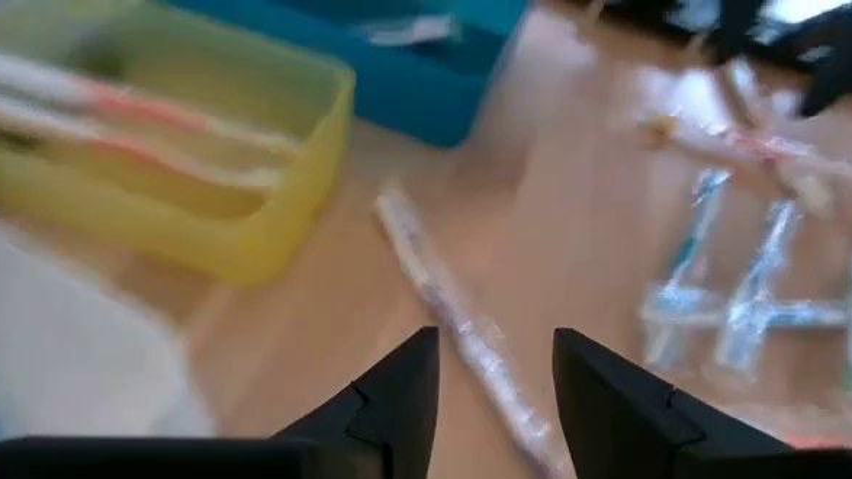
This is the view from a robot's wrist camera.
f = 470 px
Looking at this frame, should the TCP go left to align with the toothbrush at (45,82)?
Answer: Yes.
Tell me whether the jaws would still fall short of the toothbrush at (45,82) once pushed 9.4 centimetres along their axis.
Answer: Yes.
